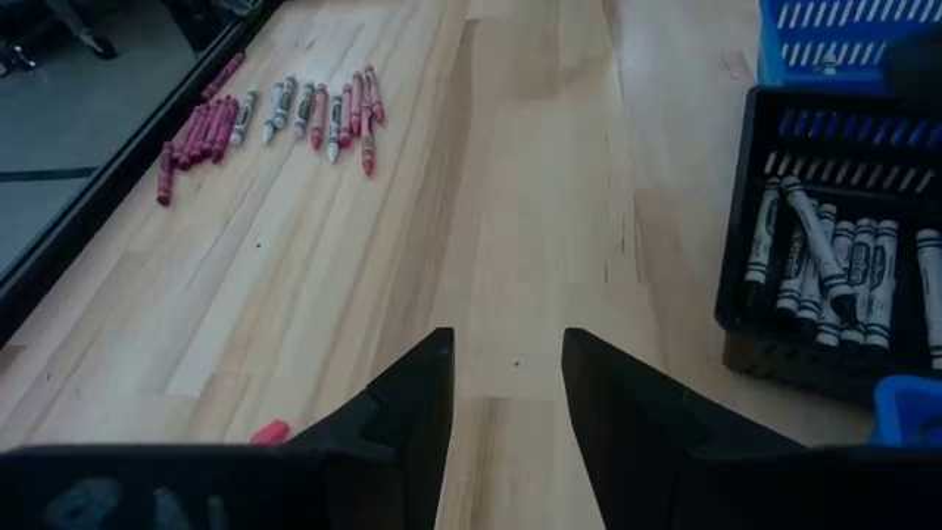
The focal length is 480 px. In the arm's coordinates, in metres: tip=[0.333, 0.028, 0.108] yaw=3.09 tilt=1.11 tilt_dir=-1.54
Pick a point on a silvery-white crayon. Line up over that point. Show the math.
Silvery-white crayon: pixel (832, 274)
Where the gripper would land: (546, 507)
Offset right in the image ≈ 0.139 m
Offset up in the image ≈ 0.082 m
Image right, in the arm's axes = (cos(yaw), sin(yaw)) = (cos(3.09), sin(3.09)) = (-0.999, 0.052)
Image up, in the arm's axes = (-sin(yaw), cos(yaw)) = (-0.052, -0.999)
Move = offset right · image right + offset up · image up = 0.139 · (-0.999, 0.052) + 0.082 · (-0.052, -0.999) = (-0.143, -0.075) m
Target = tip + move = (0.333, 0.028) + (-0.143, -0.075) = (0.190, -0.047) m
Length of the move = √((-0.143)² + (-0.075)²) = 0.161 m
Lined up to begin with (within 0.02 m)? 0.161 ≥ 0.02, so no
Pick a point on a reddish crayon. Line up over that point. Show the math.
Reddish crayon: pixel (368, 71)
Where the gripper would land: (546, 507)
Offset right in the image ≈ -0.120 m
Offset up in the image ≈ 0.370 m
Image right, in the arm's axes = (cos(yaw), sin(yaw)) = (cos(3.09), sin(3.09)) = (-0.999, 0.052)
Image up, in the arm's axes = (-sin(yaw), cos(yaw)) = (-0.052, -0.999)
Move = offset right · image right + offset up · image up = -0.120 · (-0.999, 0.052) + 0.370 · (-0.052, -0.999) = (0.101, -0.376) m
Target = tip + move = (0.333, 0.028) + (0.101, -0.376) = (0.434, -0.348) m
Length of the move = √(0.101² + (-0.376)²) = 0.389 m
Lined up to begin with (within 0.02 m)? 0.389 ≥ 0.02, so no
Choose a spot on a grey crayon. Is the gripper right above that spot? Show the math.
Grey crayon: pixel (302, 117)
Where the gripper would land: (546, 507)
Offset right in the image ≈ -0.169 m
Offset up in the image ≈ 0.307 m
Image right, in the arm's axes = (cos(yaw), sin(yaw)) = (cos(3.09), sin(3.09)) = (-0.999, 0.052)
Image up, in the arm's axes = (-sin(yaw), cos(yaw)) = (-0.052, -0.999)
Move = offset right · image right + offset up · image up = -0.169 · (-0.999, 0.052) + 0.307 · (-0.052, -0.999) = (0.153, -0.315) m
Target = tip + move = (0.333, 0.028) + (0.153, -0.315) = (0.486, -0.287) m
Length of the move = √(0.153² + (-0.315)²) = 0.350 m
Lined up (within 0.02 m)? 0.350 ≥ 0.02, so no
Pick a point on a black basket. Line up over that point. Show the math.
Black basket: pixel (845, 140)
Where the gripper would land: (546, 507)
Offset right in the image ≈ 0.174 m
Offset up in the image ≈ 0.154 m
Image right, in the arm's axes = (cos(yaw), sin(yaw)) = (cos(3.09), sin(3.09)) = (-0.999, 0.052)
Image up, in the arm's axes = (-sin(yaw), cos(yaw)) = (-0.052, -0.999)
Move = offset right · image right + offset up · image up = 0.174 · (-0.999, 0.052) + 0.154 · (-0.052, -0.999) = (-0.182, -0.145) m
Target = tip + move = (0.333, 0.028) + (-0.182, -0.145) = (0.151, -0.117) m
Length of the move = √((-0.182)² + (-0.145)²) = 0.233 m
Lined up to begin with (within 0.02 m)? 0.233 ≥ 0.02, so no
